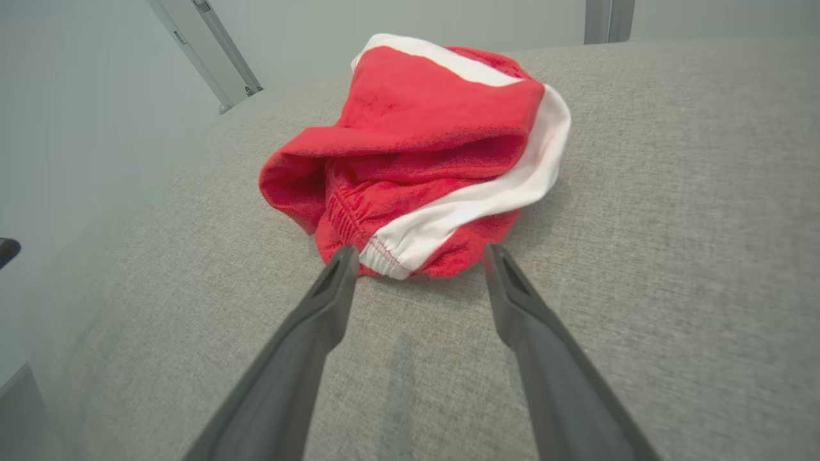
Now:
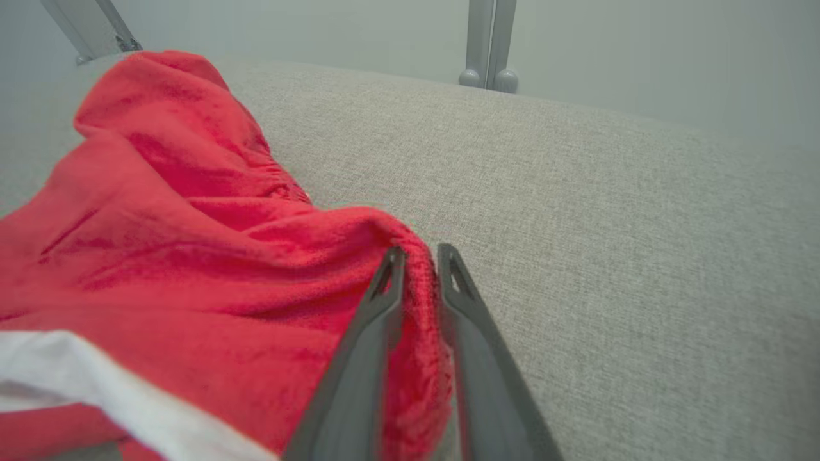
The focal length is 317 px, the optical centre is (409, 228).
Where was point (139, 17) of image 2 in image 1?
[265, 66]
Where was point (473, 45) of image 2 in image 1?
[593, 20]
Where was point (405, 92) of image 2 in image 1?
[580, 50]
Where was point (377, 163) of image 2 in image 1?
[599, 101]
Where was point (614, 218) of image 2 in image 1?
out of view
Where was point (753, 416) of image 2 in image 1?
out of view
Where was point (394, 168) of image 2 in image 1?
[622, 102]
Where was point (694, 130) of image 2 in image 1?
out of view
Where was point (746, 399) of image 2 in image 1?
out of view
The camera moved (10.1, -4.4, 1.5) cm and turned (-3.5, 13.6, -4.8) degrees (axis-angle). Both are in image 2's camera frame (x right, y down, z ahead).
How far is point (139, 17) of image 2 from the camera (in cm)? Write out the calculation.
In image 1: (265, 66)
Lens distortion: too large to triangulate
Depth ≈ 80.0 cm
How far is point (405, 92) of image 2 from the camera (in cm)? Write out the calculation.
In image 1: (580, 50)
Lens distortion: small
Corrected for the turn = (580, 50) rotated by (3.5, -13.6, 4.8) degrees = (510, 54)
Disparity in x = 510 − 405 = 105 px
Pixels from centre = 510 − 409 = 101 px
Depth = (focal length × move right − pixels from centre × move ahead) / disparity = (317 × 10.1 − 101 × 1.5) / 105 = (3201.7 − 151.5) / 105 = 3050.2 / 105 = 29.0 cm
